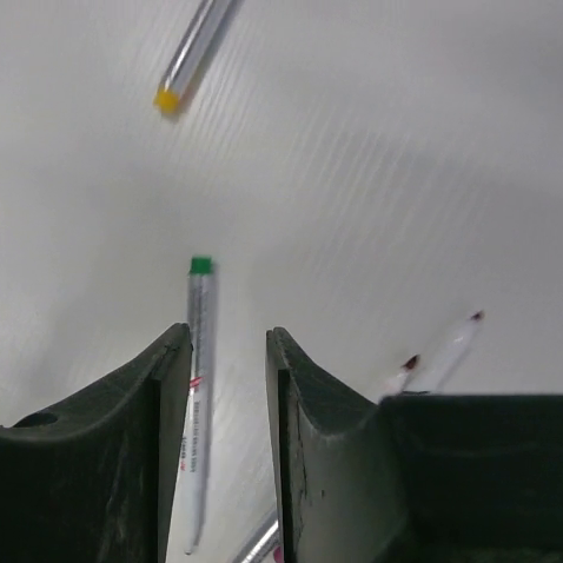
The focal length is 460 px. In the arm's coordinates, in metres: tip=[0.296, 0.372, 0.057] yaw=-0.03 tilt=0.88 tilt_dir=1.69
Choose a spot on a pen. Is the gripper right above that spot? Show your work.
Pen: at (198, 38)
Where the gripper would land: (258, 317)
Gap right in the picture: about -0.027 m
Gap up in the picture: about 0.119 m
Picture right, in the arm's axes = (cos(yaw), sin(yaw)) = (cos(-0.03), sin(-0.03)) = (1.000, -0.030)
Picture up, in the arm's axes = (-sin(yaw), cos(yaw)) = (0.030, 1.000)
Move = gap right * picture right + gap up * picture up = -0.027 * (1.000, -0.030) + 0.119 * (0.030, 1.000) = (-0.023, 0.120) m
Target = tip + move = (0.296, 0.372) + (-0.023, 0.120) = (0.273, 0.492) m
Length of the move = sqrt((-0.023)^2 + 0.120^2) = 0.122 m
Lined up (within 0.02 m)? 0.122 >= 0.02, so no
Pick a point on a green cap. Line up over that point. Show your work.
Green cap: at (201, 265)
Where the gripper would land: (258, 317)
Gap right in the picture: about -0.025 m
Gap up in the picture: about 0.022 m
Picture right, in the arm's axes = (cos(yaw), sin(yaw)) = (cos(-0.03), sin(-0.03)) = (1.000, -0.030)
Picture up, in the arm's axes = (-sin(yaw), cos(yaw)) = (0.030, 1.000)
Move = gap right * picture right + gap up * picture up = -0.025 * (1.000, -0.030) + 0.022 * (0.030, 1.000) = (-0.024, 0.023) m
Target = tip + move = (0.296, 0.372) + (-0.024, 0.023) = (0.272, 0.395) m
Length of the move = sqrt((-0.024)^2 + 0.023^2) = 0.033 m
Already lined up (within 0.02 m)? 0.033 >= 0.02, so no
